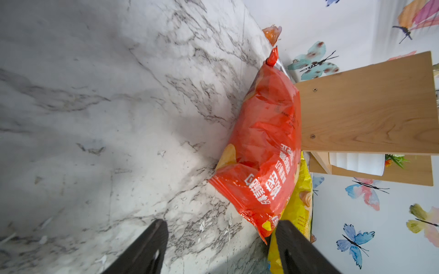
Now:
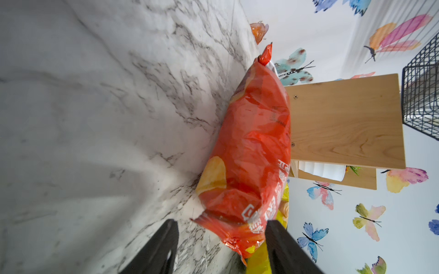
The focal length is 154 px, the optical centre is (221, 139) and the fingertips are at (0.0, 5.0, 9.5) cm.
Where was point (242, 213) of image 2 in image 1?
[245, 180]
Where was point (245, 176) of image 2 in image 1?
[250, 155]
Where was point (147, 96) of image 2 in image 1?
[177, 102]
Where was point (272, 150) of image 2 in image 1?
[275, 136]
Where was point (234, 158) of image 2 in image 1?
[242, 143]
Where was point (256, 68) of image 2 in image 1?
[264, 70]
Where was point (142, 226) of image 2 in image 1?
[177, 191]
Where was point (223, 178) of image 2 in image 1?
[234, 158]
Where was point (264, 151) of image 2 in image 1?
[268, 137]
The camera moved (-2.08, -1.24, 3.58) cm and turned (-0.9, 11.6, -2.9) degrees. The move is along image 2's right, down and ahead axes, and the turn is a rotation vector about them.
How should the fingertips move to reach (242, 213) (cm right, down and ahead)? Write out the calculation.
In image 1: (245, 180)
Lens distortion: small
Without the rotation = (245, 180) rotated by (0.9, -11.6, 2.9) degrees = (212, 177)
Parallax in y = 177 - 213 = -36 px
Pixels from centre = 177 - 139 = 38 px
Depth = (focal length · move down - pixels from centre · move ahead) / parallax = (154 · (-1.24) - 38 · 3.58) / (-36) = (-190.96 - 136.04) / (-36) = -327 / (-36) = 9.1 cm
Right of the camera ≈ 1.3 cm
Down from the camera ≈ 4.1 cm
From the fingertips = (right, down, depth) - fingertips = (1.3, 4.1, 9.1) - (0.0, 5.0, 9.5) = (1.3, -0.9, -0.4) cm
If I closed now, would that point be between the fingertips? maybe
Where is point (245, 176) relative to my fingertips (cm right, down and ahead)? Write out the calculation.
In image 1: (250, 155)
Lens distortion: small
Without the rotation = (250, 155) rotated by (0.9, -11.6, 2.9) degrees = (218, 153)
Parallax in x = 218 - 245 = -27 px
Pixels from centre = 218 - 221 = -3 px
Depth = (focal length · move right - pixels from centre · move ahead) / parallax = (154 · (-2.08) - (-3) · 3.58) / (-27) = (-320.32 - (-10.74)) / (-27) = -309.58 / (-27) = 11.5 cm
Right of the camera = (x - centre x) · depth / focal length = (245 - 221) · 11.5 / 154 = 1.8 cm
Down from the camera = (y - centre y) · depth / focal length = (176 - 139) · 11.5 / 154 = 2.8 cm
From the fingertips = (right, down, depth) - fingertips = (1.8, 2.8, 11.5) - (0.0, 5.0, 9.5) = (1.8, -2.2, 2.0) cm
If I closed now, would that point be between the fingertips? no
